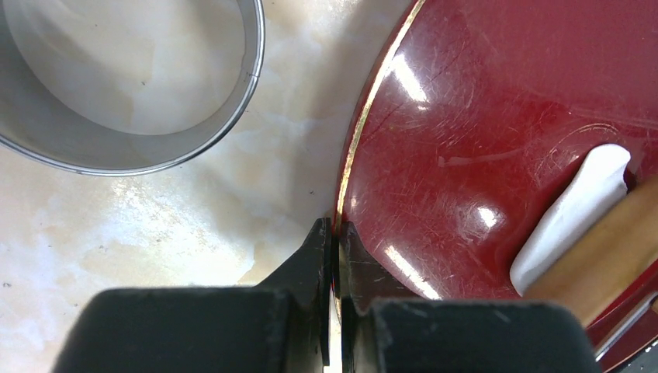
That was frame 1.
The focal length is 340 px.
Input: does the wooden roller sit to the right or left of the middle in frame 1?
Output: Right
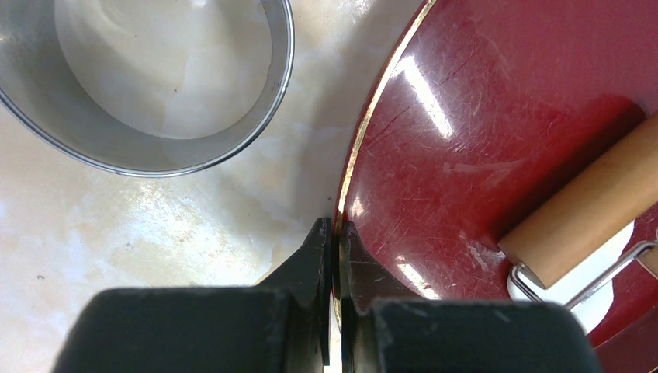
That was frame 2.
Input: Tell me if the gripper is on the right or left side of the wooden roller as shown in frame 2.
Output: Left
